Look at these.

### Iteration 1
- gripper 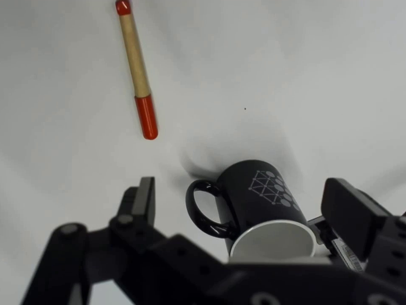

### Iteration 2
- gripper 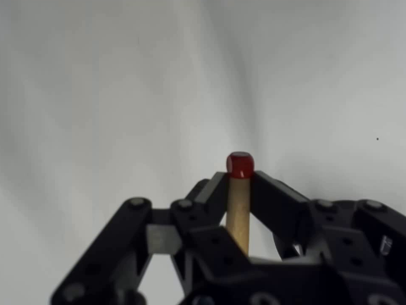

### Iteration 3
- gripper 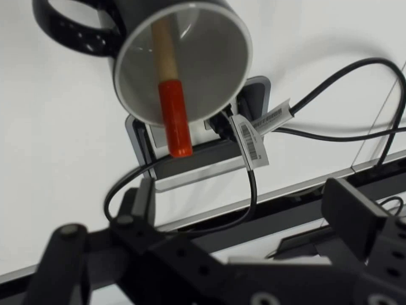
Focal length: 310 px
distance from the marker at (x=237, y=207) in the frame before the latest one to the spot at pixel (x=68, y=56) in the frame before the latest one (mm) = 190
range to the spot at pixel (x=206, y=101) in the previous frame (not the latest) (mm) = 262
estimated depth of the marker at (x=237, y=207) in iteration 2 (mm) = 164
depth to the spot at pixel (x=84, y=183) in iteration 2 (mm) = 318
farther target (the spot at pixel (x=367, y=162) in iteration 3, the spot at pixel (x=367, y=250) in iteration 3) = spot at pixel (x=367, y=162) in iteration 3
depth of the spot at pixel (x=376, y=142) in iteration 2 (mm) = 271
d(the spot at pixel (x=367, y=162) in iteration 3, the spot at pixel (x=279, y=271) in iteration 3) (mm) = 537
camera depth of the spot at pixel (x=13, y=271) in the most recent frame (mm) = 477
